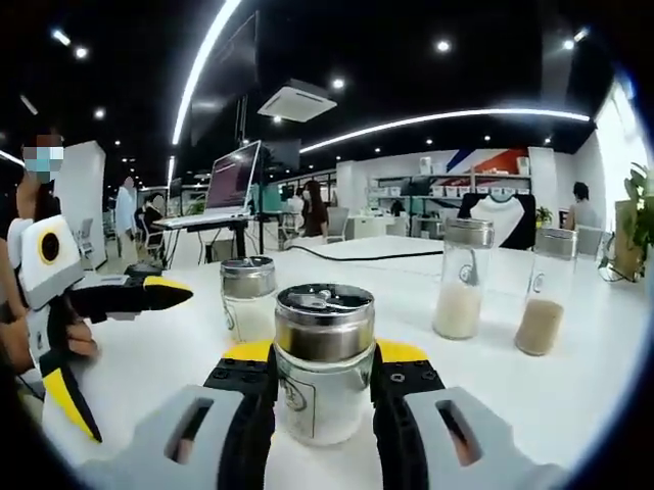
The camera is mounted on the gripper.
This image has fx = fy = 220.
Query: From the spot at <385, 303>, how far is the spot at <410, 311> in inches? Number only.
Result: 1.6
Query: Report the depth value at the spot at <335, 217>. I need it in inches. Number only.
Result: 99.4
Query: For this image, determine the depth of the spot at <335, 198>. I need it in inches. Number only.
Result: 231.6
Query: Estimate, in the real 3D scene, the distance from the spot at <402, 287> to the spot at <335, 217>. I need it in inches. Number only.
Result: 87.2
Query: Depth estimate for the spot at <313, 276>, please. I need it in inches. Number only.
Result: 16.5
